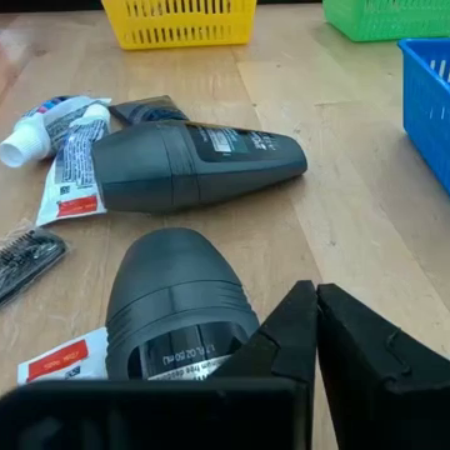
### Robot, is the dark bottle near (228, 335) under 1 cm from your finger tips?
no

